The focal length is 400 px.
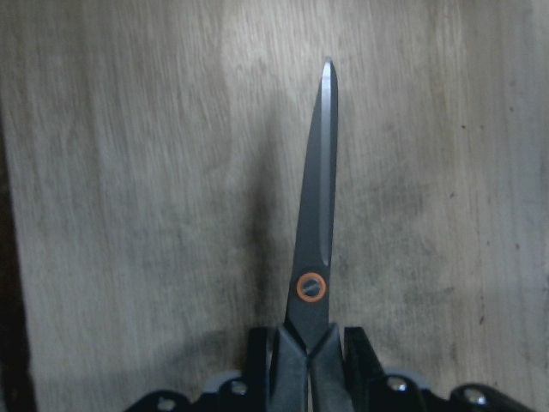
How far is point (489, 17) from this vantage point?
160 mm

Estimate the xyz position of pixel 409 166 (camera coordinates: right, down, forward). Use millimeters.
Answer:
(56, -17, 167)

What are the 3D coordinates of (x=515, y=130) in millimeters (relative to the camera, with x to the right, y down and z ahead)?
(102, -33, 168)

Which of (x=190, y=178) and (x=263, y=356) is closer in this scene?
(x=263, y=356)

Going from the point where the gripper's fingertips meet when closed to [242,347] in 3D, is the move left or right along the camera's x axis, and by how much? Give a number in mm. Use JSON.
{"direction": "left", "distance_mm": 26}

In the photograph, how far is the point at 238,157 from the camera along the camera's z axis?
6.20 inches

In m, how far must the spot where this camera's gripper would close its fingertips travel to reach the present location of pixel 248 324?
0.026

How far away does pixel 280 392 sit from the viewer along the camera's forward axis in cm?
13.3

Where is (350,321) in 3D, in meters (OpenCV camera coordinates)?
(0.032, 0.049, 0.171)

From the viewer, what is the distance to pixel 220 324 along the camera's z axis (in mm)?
164

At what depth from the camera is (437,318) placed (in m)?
0.175

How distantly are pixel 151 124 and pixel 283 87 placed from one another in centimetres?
5.3

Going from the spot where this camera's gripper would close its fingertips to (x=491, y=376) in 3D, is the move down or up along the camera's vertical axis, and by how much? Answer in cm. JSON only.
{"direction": "down", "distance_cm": 1.9}

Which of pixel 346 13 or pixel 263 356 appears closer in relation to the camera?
pixel 263 356

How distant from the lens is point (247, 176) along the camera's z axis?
159 millimetres

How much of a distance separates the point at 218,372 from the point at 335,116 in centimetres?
11.4

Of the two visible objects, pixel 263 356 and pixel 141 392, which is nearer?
pixel 263 356

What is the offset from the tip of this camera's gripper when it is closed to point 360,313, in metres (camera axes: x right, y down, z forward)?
(0.024, -0.012, 0.011)

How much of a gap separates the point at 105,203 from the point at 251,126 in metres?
0.064

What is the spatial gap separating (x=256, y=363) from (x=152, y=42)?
0.398 feet

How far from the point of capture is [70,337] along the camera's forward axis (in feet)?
0.516

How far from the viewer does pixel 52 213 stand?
15.2 centimetres

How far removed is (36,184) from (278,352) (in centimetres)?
11.0

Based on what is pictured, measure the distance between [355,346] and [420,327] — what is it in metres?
0.050

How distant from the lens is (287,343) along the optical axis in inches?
5.75
